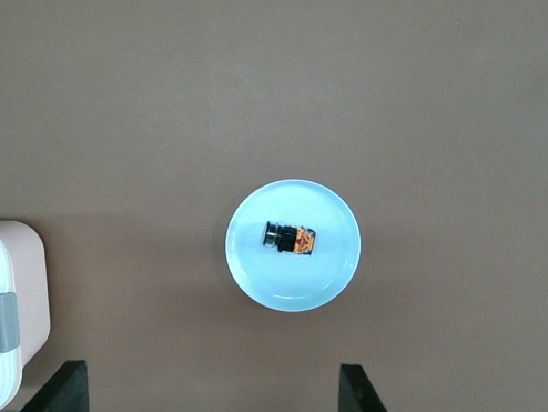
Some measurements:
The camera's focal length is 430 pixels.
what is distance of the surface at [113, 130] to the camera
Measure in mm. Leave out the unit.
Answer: 580
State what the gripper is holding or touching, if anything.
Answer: The gripper isn't holding or touching anything.
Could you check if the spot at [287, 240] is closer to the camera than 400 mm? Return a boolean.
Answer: false
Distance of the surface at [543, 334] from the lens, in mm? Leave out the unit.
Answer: 635
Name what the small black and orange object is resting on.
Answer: A light blue plate
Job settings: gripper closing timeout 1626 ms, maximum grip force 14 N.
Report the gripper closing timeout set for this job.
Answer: The gripper closing timeout is 1626 ms.
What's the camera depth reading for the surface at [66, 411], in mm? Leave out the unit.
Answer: 126
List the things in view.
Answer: A round light blue plate, a small black and orange object, part of a pale container with a grey clip, two dark gripper fingers and a brownish-grey surface are in view.
